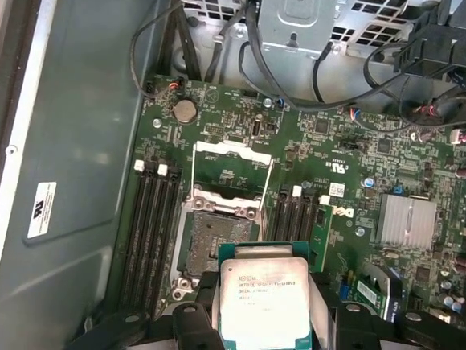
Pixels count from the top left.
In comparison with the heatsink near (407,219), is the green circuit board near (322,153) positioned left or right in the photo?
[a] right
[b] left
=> b
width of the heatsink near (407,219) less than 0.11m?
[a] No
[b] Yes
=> b
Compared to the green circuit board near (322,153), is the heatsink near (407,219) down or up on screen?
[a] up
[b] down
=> b
